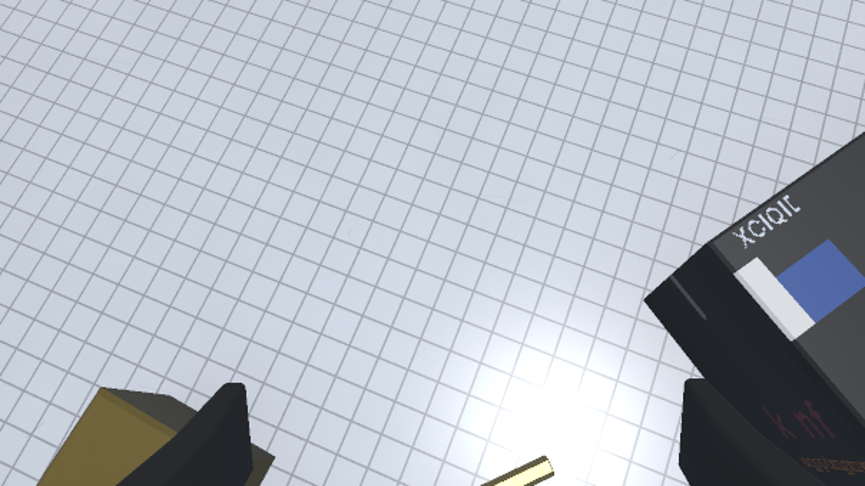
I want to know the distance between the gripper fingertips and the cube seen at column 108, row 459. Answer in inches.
3.7 inches
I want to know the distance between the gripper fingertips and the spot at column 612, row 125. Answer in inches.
5.2 inches
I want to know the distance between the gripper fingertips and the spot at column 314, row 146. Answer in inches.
5.2 inches
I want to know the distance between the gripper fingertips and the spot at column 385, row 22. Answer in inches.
6.5 inches
